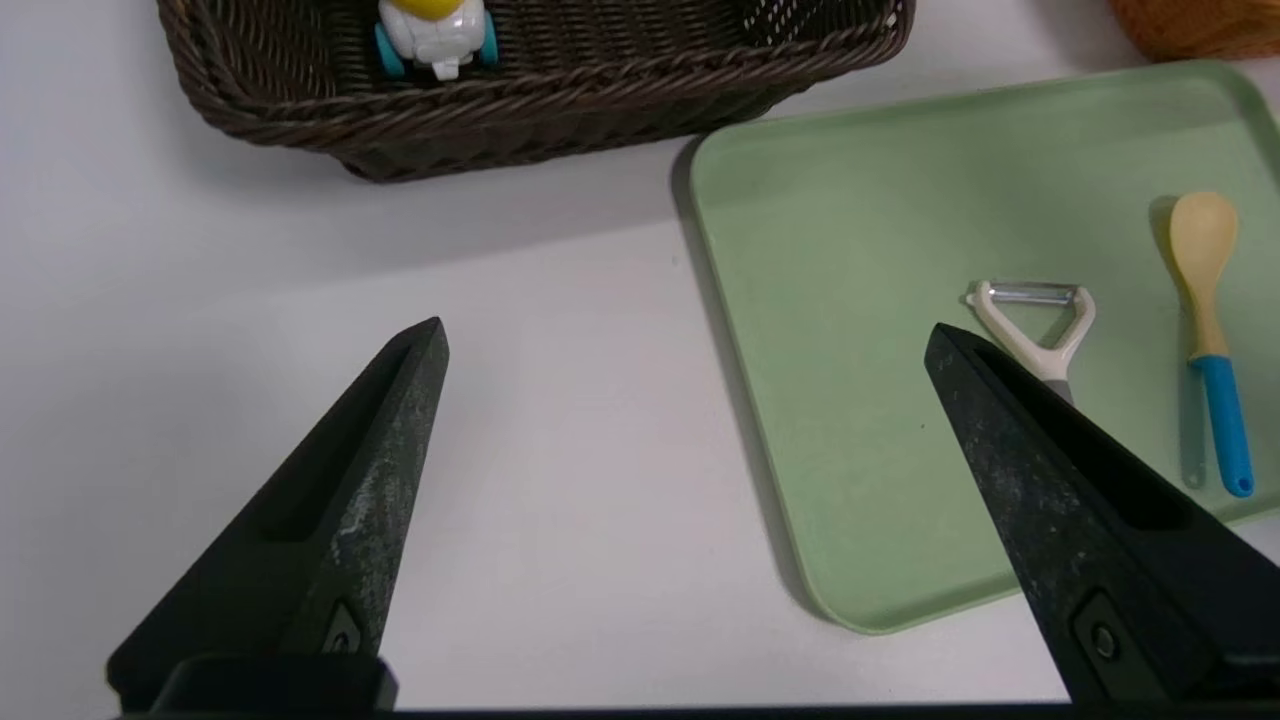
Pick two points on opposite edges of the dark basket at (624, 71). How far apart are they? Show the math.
Real size ≈ 26.4 cm
Edge pixels: (184, 90), (802, 90)
Apparent size = 802 − 184 = 618 px
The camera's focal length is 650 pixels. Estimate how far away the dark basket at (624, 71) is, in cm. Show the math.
Distance = focal length × real size / apparent size = 650 × 26.4 / 618 = 27.8 cm
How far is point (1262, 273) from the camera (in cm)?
38.0
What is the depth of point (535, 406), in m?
0.316
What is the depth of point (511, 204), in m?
0.344
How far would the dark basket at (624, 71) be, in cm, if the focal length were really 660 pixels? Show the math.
Distance = focal length × real size / apparent size = 660 × 26.4 / 618 = 28.2 cm
